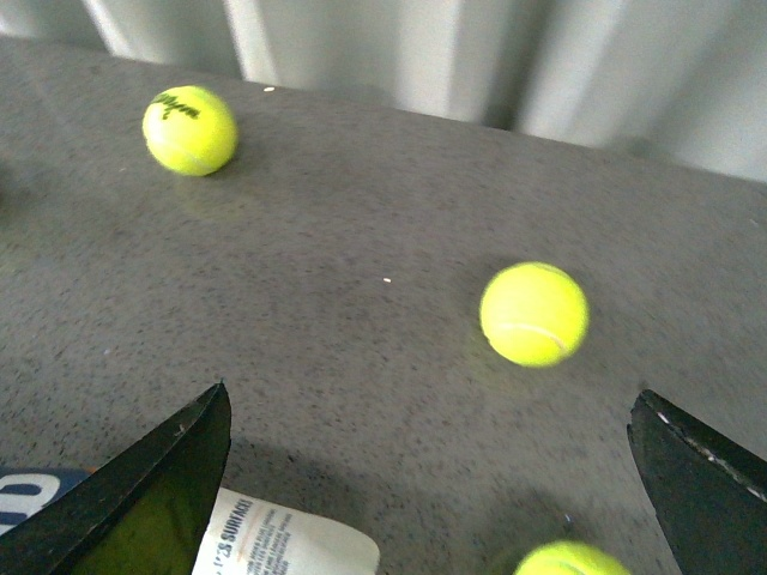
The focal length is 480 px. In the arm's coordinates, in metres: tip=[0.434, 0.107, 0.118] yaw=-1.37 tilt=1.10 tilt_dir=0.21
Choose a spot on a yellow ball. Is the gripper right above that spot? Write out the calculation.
Yellow ball: at (189, 128)
Going straight down, the gripper lands at: (396, 529)
Offset right in the picture ≈ -0.159 m
Offset up in the picture ≈ 0.263 m
Picture right, in the arm's axes = (cos(yaw), sin(yaw)) = (cos(-1.37), sin(-1.37)) = (0.199, -0.980)
Picture up, in the arm's axes = (-sin(yaw), cos(yaw)) = (0.980, 0.199)
Move = offset right × picture right + offset up × picture up = -0.159 × (0.199, -0.980) + 0.263 × (0.980, 0.199) = (0.226, 0.208) m
New position = tip + move = (0.434, 0.107) + (0.226, 0.208) = (0.660, 0.315) m
Length of the move = √(0.226² + 0.208²) = 0.307 m
Lined up (within 0.02 m)? 0.307 ≥ 0.02, so no
